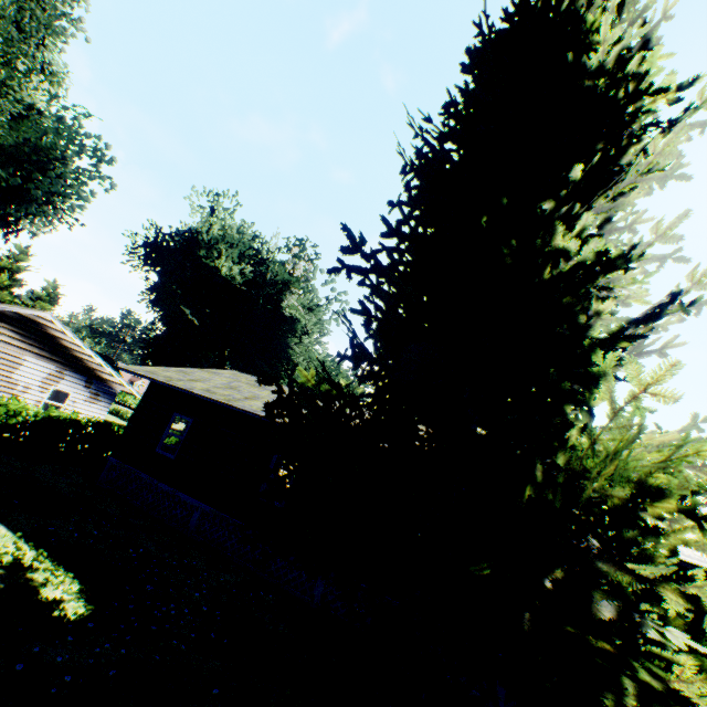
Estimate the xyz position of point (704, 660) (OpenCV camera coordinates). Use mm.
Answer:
(4523, 3953, 4559)

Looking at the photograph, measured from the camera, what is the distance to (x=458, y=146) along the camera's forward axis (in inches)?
331

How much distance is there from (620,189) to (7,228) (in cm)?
3239

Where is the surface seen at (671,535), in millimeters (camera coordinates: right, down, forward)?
(3832, 2193, 4266)

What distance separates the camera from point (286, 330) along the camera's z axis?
98.3 feet

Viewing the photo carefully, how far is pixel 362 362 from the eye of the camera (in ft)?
25.7

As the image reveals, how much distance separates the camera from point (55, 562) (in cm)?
746

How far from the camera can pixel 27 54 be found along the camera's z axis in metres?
14.7

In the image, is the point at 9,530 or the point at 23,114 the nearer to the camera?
the point at 9,530

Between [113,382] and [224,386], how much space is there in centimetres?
986

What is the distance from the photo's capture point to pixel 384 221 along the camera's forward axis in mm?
9008

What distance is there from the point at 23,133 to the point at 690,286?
29.9m

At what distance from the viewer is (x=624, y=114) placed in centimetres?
704

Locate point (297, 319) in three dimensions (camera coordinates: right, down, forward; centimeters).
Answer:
(-474, -287, 3006)

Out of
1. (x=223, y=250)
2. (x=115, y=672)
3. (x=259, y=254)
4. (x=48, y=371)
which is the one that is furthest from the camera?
(x=259, y=254)

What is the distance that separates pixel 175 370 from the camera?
53.3 ft

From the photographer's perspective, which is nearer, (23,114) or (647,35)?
(647,35)

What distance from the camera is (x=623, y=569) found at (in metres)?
4.46

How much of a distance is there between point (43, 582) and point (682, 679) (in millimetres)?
9799

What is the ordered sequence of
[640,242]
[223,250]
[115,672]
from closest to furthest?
[115,672] < [640,242] < [223,250]

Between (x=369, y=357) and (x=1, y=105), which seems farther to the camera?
(x=1, y=105)

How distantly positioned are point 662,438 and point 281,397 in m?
6.10

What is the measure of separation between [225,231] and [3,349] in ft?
55.6
